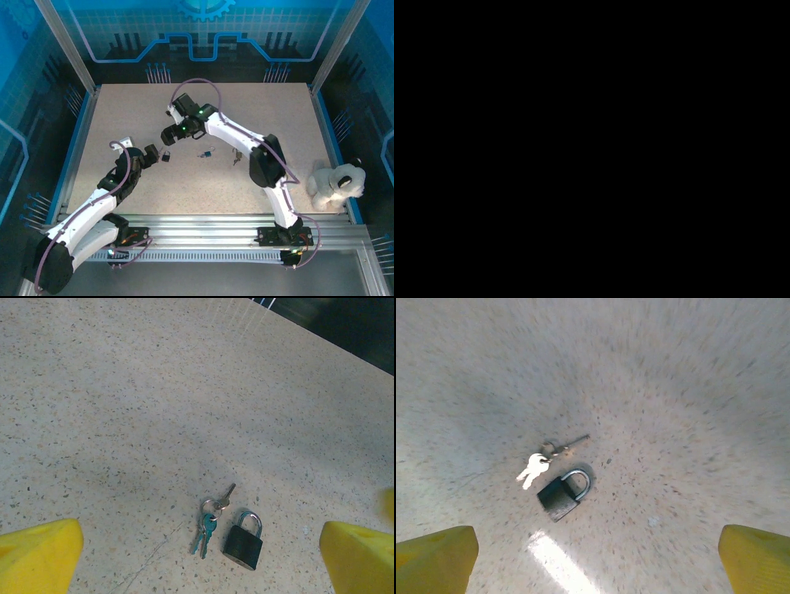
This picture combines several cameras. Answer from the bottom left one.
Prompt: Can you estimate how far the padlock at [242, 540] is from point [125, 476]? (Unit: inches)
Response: 4.9

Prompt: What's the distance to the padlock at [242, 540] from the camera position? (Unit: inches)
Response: 8.7

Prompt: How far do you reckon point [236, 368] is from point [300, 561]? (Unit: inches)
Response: 10.3

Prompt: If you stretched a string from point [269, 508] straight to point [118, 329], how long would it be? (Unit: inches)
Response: 11.5

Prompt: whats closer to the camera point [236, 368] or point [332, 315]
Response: point [236, 368]

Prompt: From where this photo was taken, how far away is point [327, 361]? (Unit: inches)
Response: 17.9

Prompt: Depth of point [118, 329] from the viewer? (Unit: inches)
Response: 12.3

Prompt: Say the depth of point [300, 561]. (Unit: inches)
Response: 9.5

